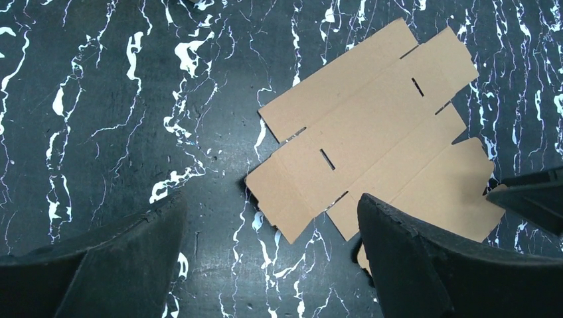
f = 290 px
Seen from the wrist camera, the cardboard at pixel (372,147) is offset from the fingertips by 4.9 inches to the right.
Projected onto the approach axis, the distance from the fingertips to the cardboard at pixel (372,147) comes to 6.5 inches.
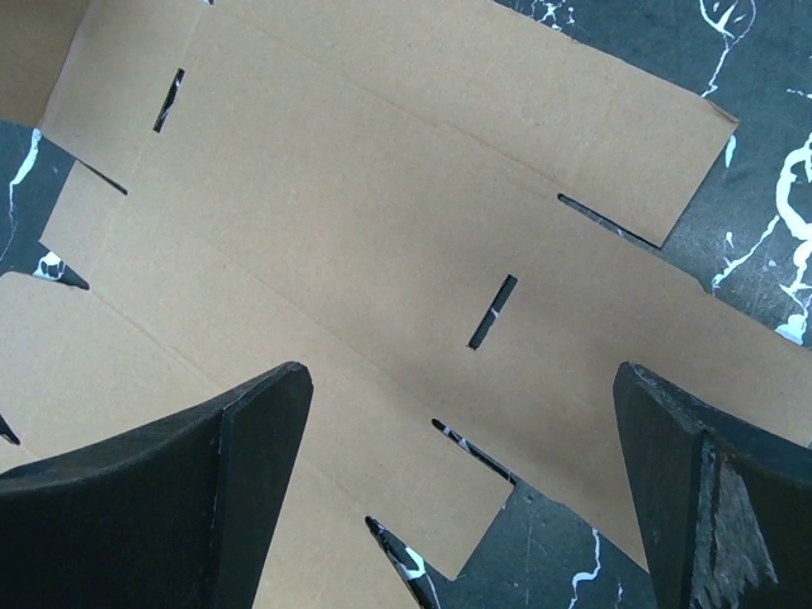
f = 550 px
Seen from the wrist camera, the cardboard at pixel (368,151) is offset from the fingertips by 1.4 inches to the left.
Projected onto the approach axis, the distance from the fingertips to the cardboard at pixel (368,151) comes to 4.0 inches.
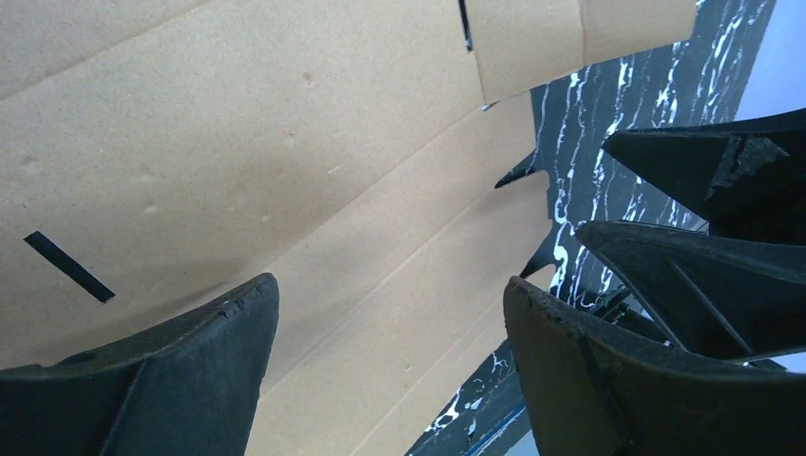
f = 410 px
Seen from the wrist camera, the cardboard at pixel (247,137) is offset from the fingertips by 1.9 inches to the left.
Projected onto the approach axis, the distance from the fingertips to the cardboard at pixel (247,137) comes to 1.3 inches.
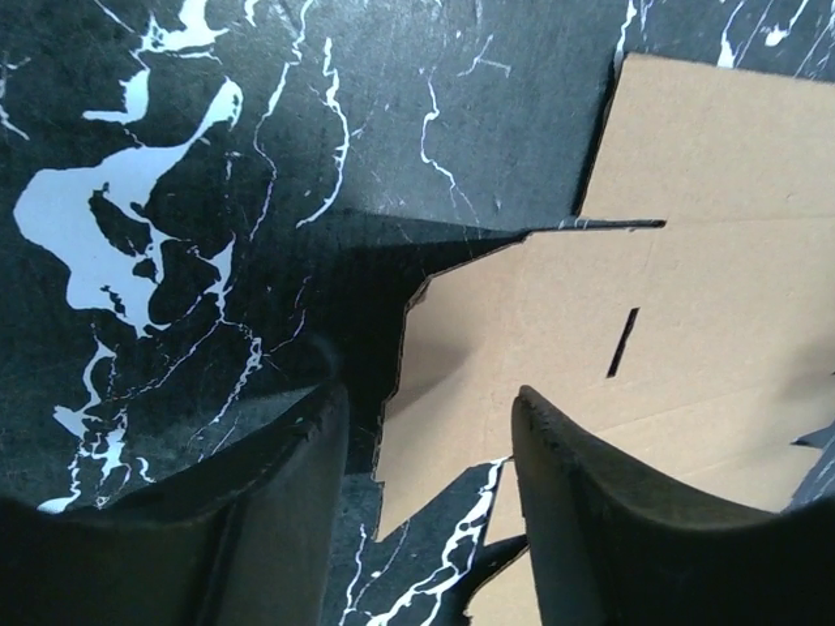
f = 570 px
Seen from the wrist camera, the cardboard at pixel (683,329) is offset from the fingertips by 3.9 inches to the right.
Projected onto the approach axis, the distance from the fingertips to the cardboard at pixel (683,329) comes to 2.2 inches.
